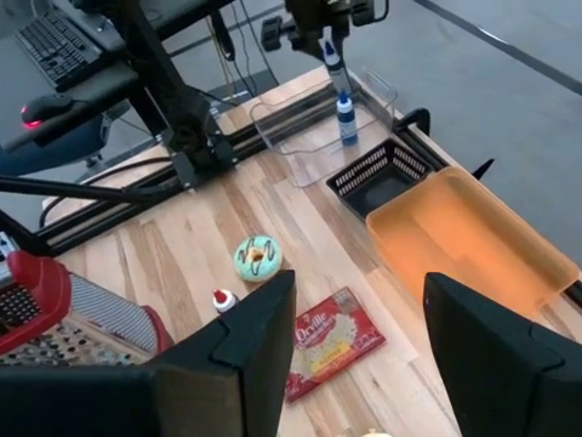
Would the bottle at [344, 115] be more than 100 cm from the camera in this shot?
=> no
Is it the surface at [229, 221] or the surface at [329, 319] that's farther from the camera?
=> surface at [229, 221]
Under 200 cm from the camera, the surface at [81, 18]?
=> yes
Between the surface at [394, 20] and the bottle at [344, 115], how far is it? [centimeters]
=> 224.3
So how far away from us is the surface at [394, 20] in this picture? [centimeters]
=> 258.6
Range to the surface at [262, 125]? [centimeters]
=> 88.6
